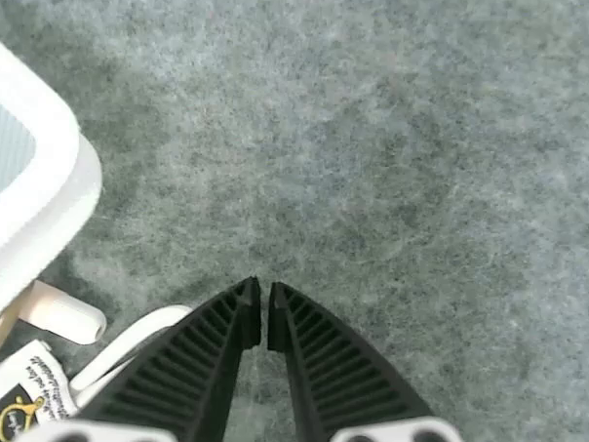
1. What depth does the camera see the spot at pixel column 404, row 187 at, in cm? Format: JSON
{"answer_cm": 15}
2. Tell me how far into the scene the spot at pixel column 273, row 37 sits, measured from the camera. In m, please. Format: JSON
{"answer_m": 0.16}
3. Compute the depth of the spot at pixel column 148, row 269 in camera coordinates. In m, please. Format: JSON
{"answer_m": 0.14}
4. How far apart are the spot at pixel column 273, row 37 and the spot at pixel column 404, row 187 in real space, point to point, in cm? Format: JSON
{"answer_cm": 7}
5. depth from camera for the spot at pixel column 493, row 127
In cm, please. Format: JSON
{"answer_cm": 15}
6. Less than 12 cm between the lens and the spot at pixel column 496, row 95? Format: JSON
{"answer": false}
